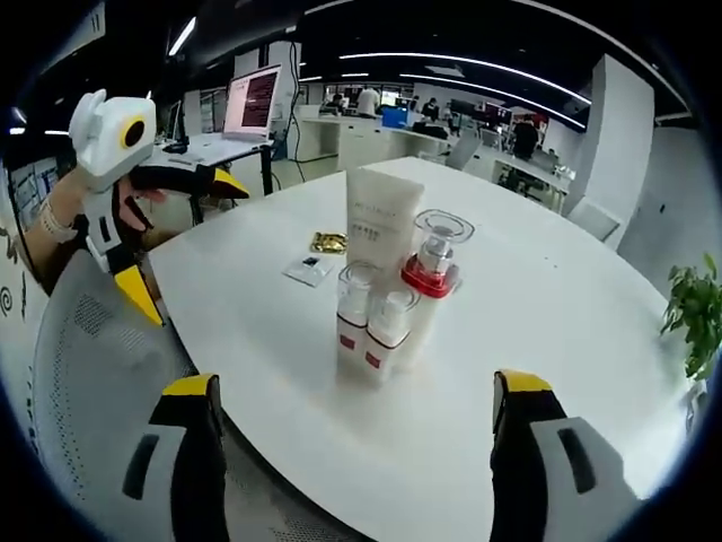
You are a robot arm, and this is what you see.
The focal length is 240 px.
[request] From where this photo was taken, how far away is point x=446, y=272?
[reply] Its depth is about 0.161 m.
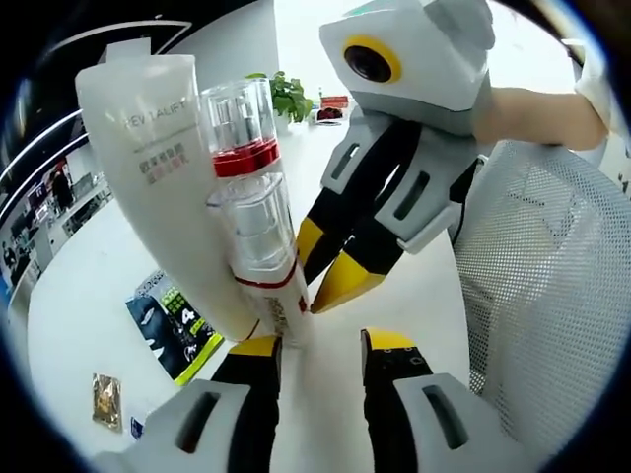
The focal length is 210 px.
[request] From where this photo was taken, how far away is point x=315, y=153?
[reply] Its depth is about 0.544 m.
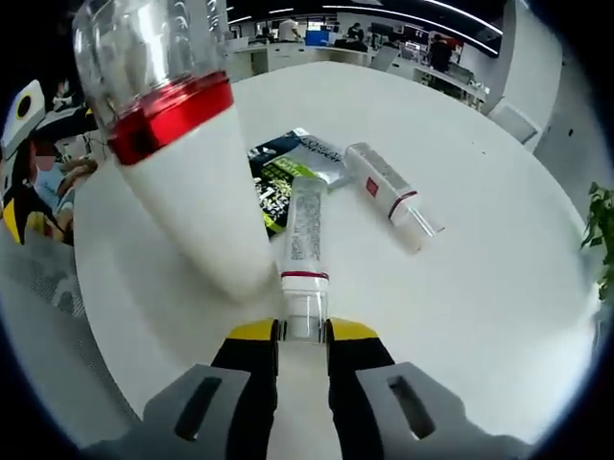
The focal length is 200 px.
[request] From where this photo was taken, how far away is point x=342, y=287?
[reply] Its depth is about 0.138 m.
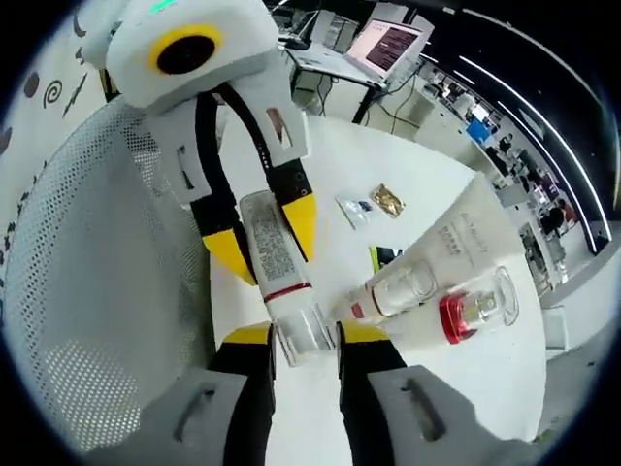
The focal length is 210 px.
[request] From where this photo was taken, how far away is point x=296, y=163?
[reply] Its depth is about 0.110 m.
